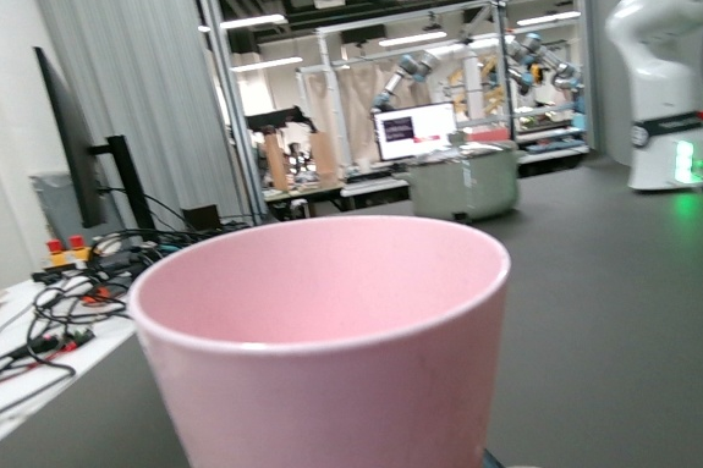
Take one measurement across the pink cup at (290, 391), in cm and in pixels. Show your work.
Physical size ≈ 5.6 cm
Edges: (160, 391), (492, 391)
Size in pixels = 492 − 160 = 332 px
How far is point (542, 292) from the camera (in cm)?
53.8
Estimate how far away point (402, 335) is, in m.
0.064
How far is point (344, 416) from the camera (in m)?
0.065
